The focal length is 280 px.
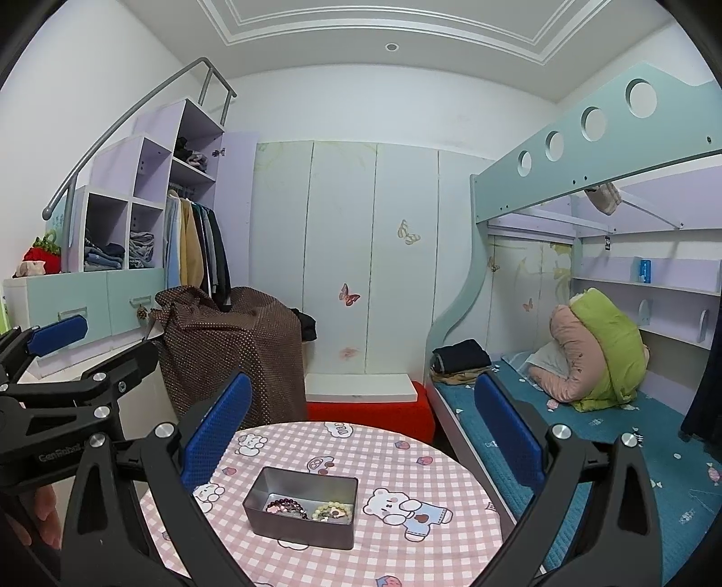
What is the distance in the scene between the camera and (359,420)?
1.365 m

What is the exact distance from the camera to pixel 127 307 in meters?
0.797

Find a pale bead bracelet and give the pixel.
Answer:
[333, 512]

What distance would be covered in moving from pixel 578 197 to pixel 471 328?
1.336 meters

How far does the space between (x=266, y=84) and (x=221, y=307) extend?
1597 millimetres

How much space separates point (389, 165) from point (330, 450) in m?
1.561

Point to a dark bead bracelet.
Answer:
(282,504)

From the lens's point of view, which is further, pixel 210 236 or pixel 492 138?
pixel 492 138

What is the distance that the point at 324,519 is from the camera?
11.93 inches

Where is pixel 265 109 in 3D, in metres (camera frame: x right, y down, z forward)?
(-0.657, -1.262, 1.532)

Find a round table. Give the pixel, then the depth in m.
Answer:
[419,514], 0.316 m

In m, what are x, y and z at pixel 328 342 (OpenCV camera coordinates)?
(-0.200, 0.297, 1.679)

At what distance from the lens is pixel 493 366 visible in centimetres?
160.0

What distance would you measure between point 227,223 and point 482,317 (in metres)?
1.693

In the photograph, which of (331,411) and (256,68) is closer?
(331,411)

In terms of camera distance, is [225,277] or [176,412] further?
[225,277]

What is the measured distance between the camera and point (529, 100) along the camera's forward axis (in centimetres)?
155.0

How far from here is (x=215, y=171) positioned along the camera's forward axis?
1.453m

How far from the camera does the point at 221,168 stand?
57.33 inches

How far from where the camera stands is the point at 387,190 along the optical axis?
5.230 ft
